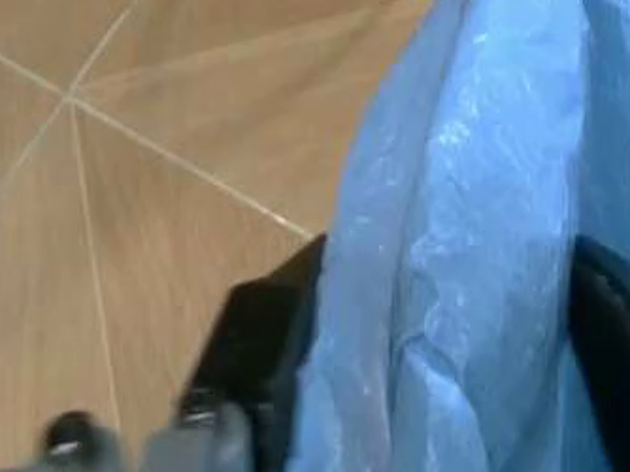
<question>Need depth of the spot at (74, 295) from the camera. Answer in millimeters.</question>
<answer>344mm.</answer>
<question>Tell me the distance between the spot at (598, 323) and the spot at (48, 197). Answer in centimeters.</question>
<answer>33.1cm.</answer>
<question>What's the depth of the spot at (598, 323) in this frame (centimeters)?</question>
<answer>10.4cm.</answer>
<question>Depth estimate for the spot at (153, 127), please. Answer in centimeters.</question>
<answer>38.5cm.</answer>
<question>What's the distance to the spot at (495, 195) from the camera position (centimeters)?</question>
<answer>10.6cm.</answer>
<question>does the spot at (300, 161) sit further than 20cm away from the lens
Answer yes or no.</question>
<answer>Yes.</answer>
